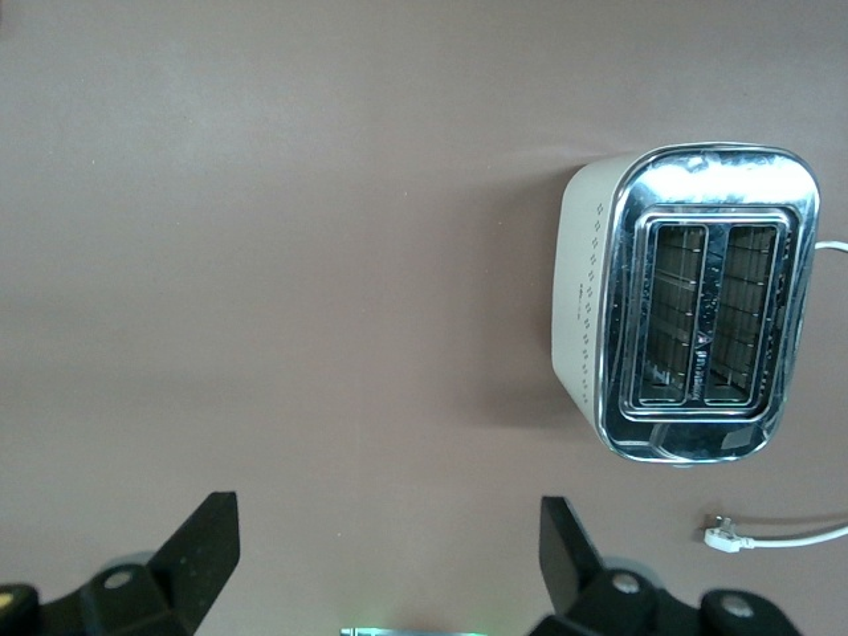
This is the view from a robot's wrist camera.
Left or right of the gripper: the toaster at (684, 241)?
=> right
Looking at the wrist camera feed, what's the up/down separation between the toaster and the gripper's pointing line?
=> up: 3.7 inches
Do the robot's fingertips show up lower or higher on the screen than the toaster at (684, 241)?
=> lower
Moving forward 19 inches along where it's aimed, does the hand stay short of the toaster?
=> no
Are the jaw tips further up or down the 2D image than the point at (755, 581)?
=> up
